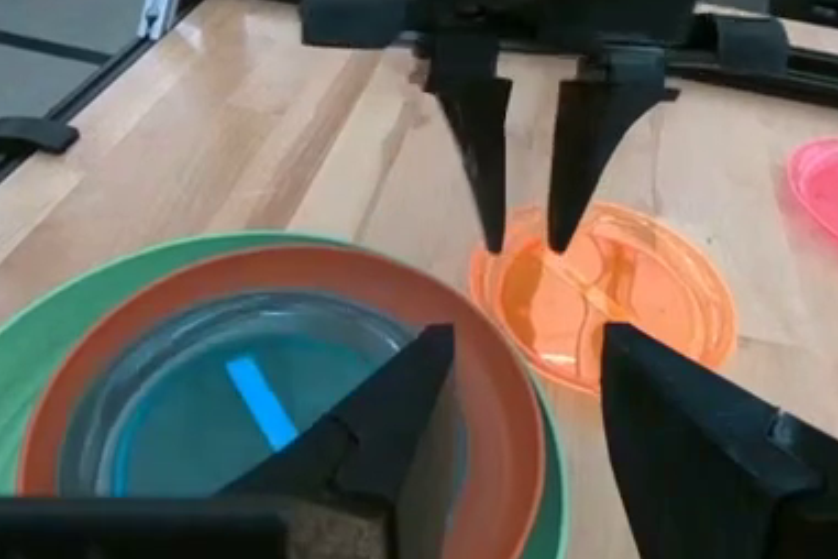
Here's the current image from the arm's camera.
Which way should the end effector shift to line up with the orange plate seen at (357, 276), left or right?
left

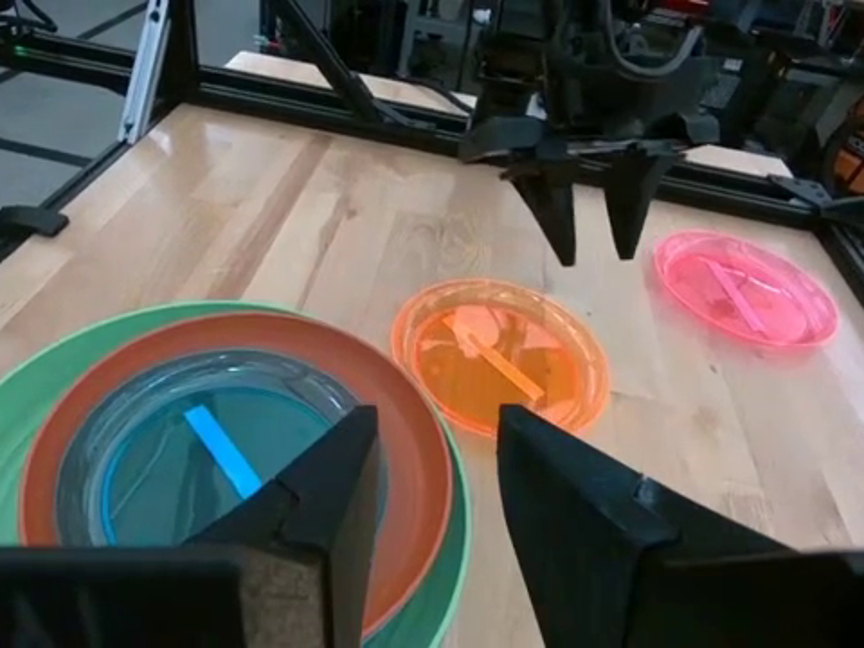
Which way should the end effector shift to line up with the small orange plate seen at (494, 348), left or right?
right

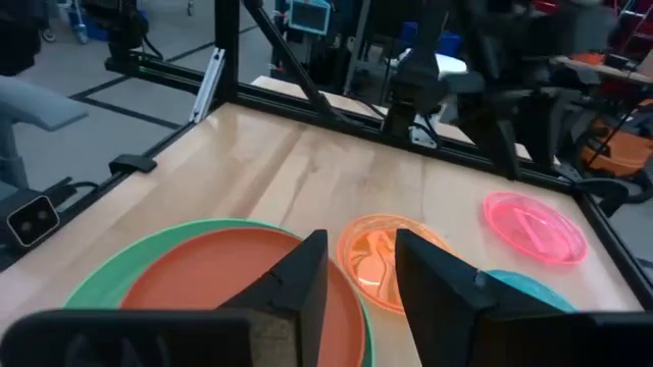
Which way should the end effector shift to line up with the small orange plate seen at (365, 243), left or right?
right

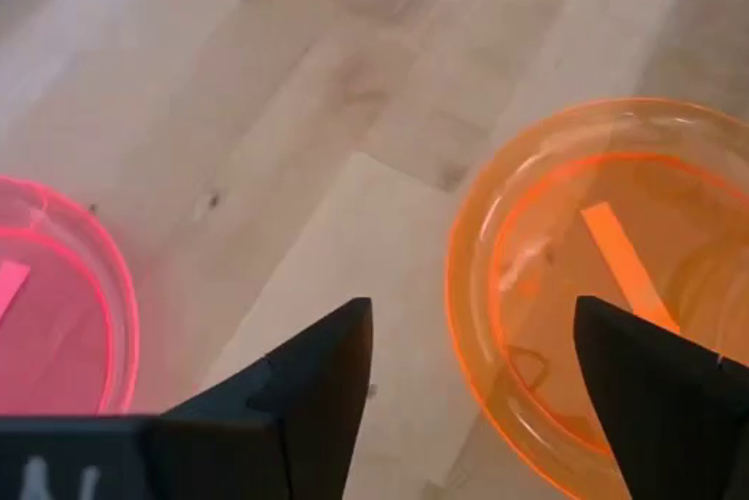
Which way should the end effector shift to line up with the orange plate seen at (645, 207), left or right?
right

